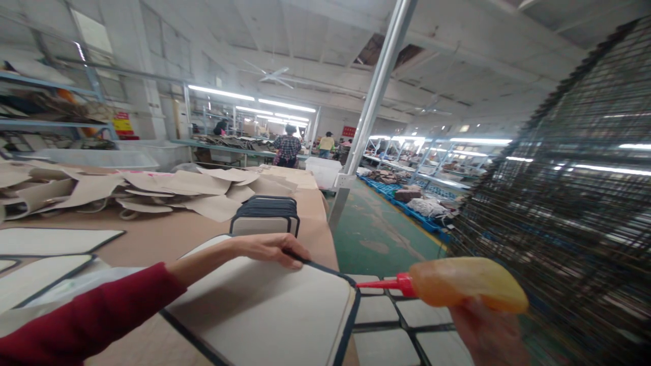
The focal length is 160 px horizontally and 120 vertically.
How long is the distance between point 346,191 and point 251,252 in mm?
595

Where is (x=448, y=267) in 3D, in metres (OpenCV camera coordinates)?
(0.142, 0.128, 0.187)

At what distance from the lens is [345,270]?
1.374 meters

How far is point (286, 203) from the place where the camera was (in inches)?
20.51

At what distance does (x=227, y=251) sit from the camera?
8.31 inches

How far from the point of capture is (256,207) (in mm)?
451

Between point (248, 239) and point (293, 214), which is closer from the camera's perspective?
point (248, 239)

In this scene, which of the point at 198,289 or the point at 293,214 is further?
the point at 293,214

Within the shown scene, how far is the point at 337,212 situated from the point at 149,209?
0.856 meters

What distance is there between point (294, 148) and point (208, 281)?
295.3cm

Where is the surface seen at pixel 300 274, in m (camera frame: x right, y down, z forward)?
(-0.038, 0.172, 0.230)

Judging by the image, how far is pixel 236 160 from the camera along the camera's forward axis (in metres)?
4.058

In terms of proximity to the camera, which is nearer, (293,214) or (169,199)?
(293,214)

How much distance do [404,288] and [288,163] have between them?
3.179 meters

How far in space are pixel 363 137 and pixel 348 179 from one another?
0.795 feet

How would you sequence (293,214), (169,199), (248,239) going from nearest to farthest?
(248,239), (293,214), (169,199)

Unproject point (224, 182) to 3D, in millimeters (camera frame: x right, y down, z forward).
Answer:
(-594, -19, 930)

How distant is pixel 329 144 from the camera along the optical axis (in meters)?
6.064

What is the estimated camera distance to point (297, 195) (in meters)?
1.281

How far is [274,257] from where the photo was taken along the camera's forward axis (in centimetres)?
22.5

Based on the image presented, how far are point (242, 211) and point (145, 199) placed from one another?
71.5 cm

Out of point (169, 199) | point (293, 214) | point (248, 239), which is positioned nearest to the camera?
point (248, 239)

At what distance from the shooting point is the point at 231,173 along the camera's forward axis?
99.8 centimetres
